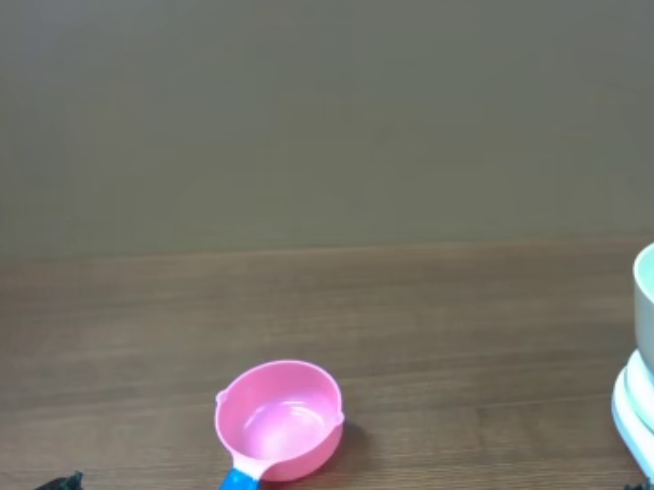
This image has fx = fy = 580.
Exceeds 55 millimetres in width: the pink scoop @ x=281, y=416?
yes
The pink scoop @ x=281, y=416 — depth?
approximately 358 millimetres
